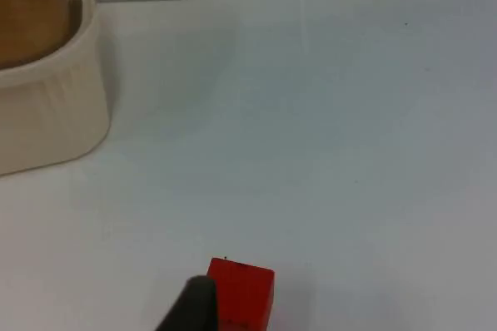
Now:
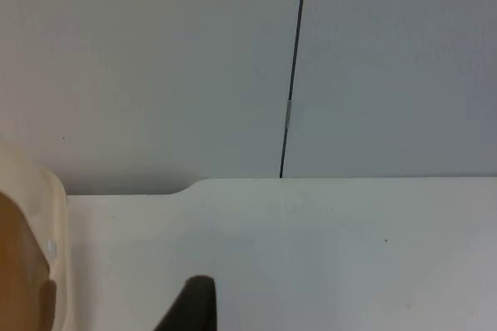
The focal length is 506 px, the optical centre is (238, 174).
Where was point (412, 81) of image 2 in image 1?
out of view
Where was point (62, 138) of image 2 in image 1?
out of view
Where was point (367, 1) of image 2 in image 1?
out of view
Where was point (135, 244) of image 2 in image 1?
[158, 36]
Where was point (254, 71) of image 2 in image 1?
out of view
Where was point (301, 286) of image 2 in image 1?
[321, 59]
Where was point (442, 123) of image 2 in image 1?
out of view
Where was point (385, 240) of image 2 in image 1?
[405, 24]
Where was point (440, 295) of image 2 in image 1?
[460, 60]
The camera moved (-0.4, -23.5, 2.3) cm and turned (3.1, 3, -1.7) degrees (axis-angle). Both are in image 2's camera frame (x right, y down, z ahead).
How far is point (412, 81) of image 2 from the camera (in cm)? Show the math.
Same point in image 1: out of view, so can't triangulate
Depth ≈ 60.6 cm
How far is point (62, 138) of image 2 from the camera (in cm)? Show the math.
Same point in image 1: out of view, so can't triangulate
Depth ≈ 65.6 cm
